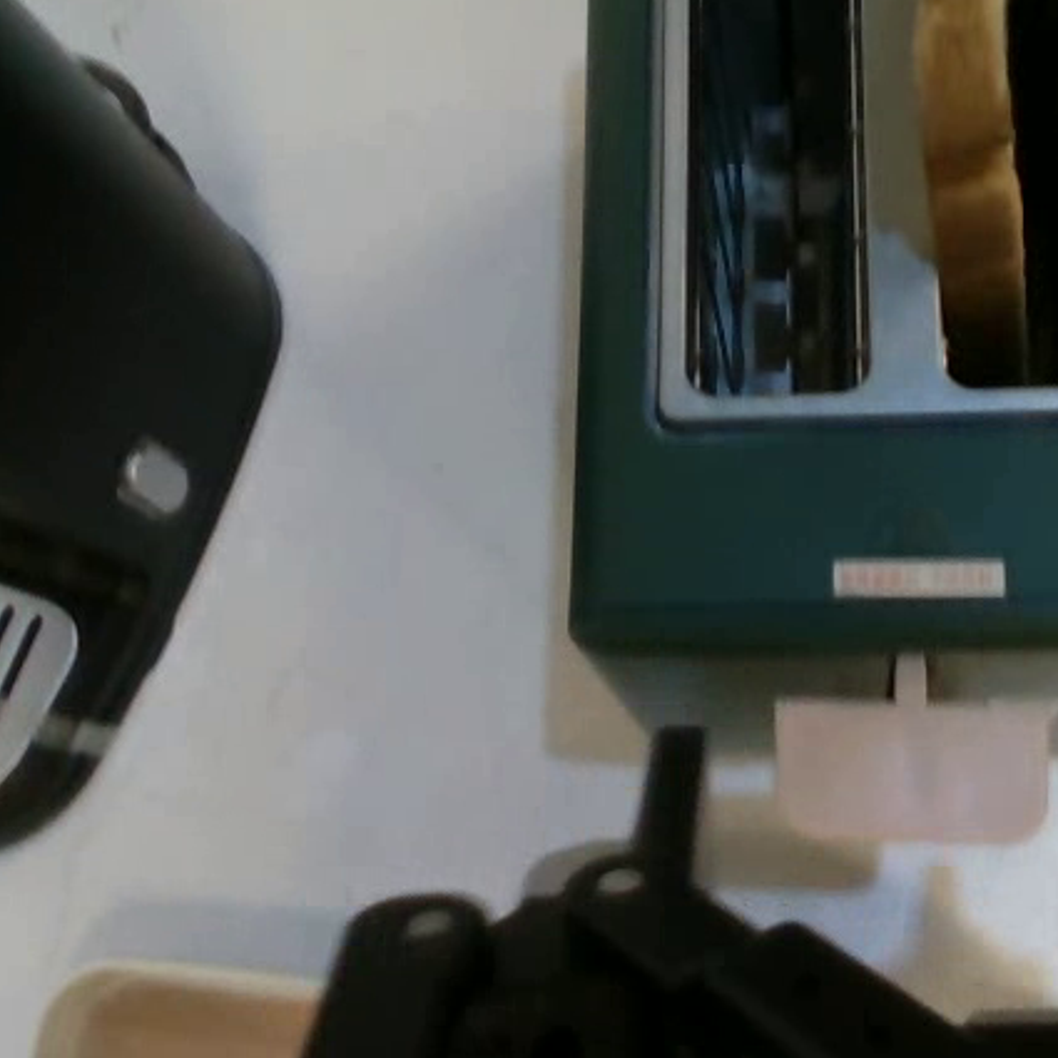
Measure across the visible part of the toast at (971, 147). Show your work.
Actual span ≈ 1.6 cm
Endpoints: (922, 150), (1014, 145)
Span in pixels = √((1014 - 922)² + (150 - 145)²) = 92 px
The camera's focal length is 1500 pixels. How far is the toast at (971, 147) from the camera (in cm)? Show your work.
Depth = focal length × actual span / span in pixels = 1500 × 1.6 / 92 = 26.1 cm
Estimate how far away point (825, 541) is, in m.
0.27
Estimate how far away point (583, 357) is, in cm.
28.7
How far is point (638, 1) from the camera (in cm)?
30.9
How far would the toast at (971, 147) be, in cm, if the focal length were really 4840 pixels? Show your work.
Depth = focal length × actual span / span in pixels = 4840 × 1.6 / 92 = 84.2 cm
